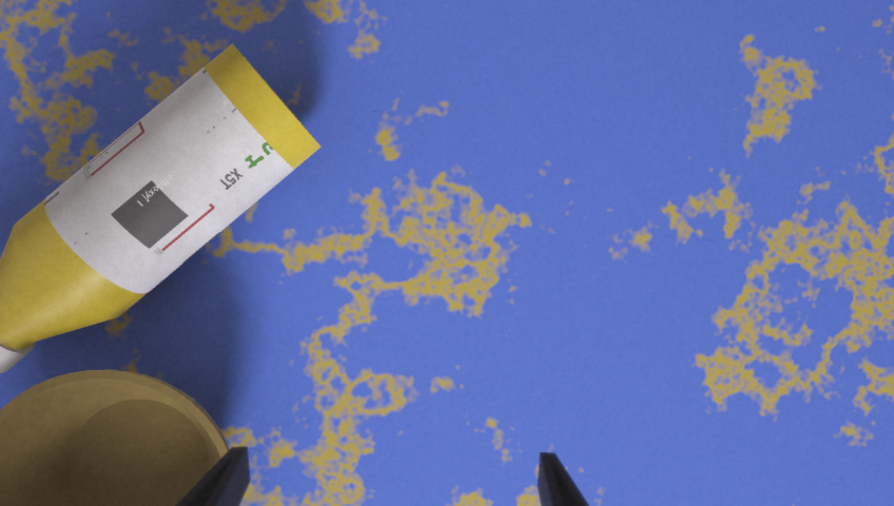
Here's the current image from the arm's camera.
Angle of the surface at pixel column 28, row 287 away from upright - 66°
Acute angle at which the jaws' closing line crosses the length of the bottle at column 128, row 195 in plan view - 42°
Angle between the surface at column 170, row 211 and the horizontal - 30°
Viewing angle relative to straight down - 5°
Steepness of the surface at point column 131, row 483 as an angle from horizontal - 0°
